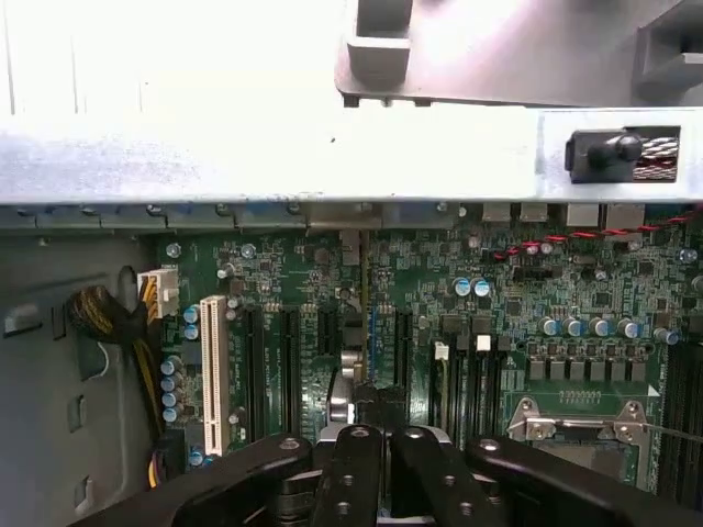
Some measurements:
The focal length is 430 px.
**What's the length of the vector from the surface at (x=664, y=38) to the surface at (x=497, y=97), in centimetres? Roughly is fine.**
8 centimetres

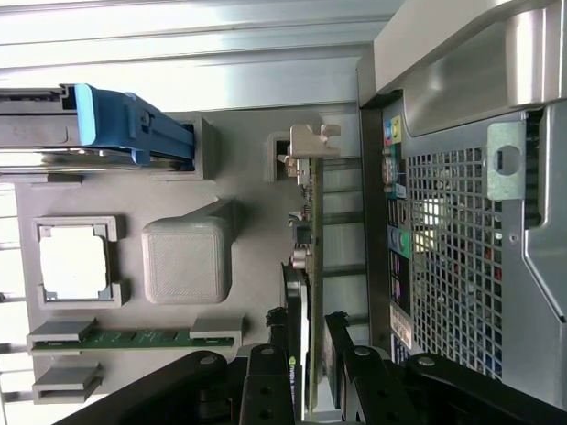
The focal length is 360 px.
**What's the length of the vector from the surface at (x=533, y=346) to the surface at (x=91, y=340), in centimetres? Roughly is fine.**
26 centimetres

